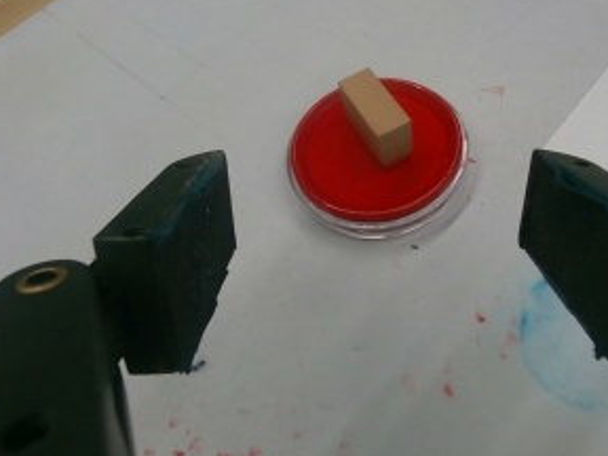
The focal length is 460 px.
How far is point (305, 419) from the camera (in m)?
0.17
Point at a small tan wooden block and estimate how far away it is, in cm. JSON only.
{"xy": [378, 117], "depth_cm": 17.8}
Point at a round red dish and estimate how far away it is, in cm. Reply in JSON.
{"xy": [351, 184], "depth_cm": 19.4}
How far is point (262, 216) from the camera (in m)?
0.21
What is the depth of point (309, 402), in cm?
16.8
